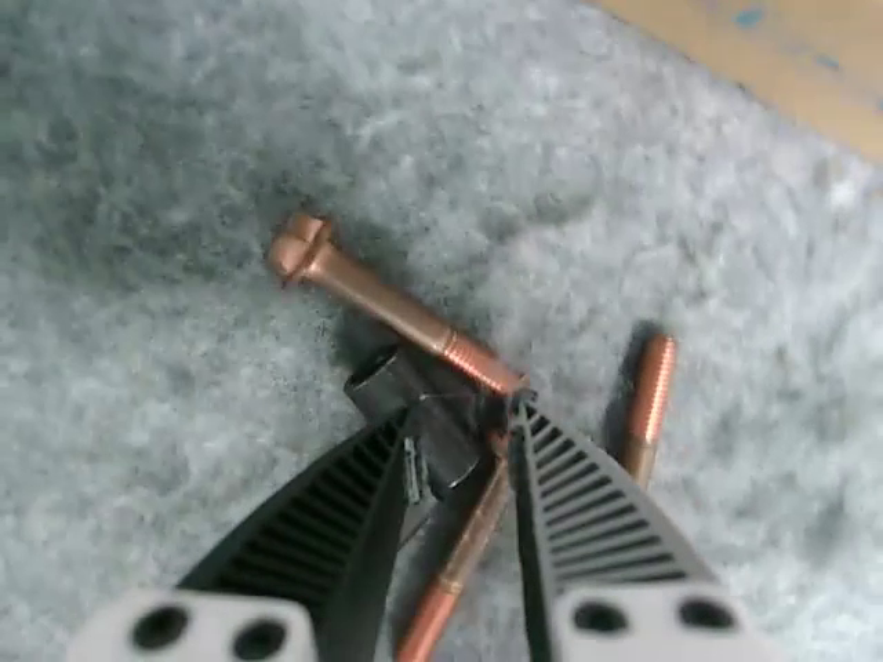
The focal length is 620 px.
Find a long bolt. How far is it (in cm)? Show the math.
Location: (393, 311)
Edge pixels: (278, 235), (492, 350)
Span in pixels = √((492 - 278)² + (350 - 235)²) = 243 px
Actual span ≈ 5.8 cm
Depth = focal length · actual span / span in pixels = 620 · 5.8 / 243 = 14.8 cm
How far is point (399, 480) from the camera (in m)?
0.115
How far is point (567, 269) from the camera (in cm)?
16.2
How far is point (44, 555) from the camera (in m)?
0.141
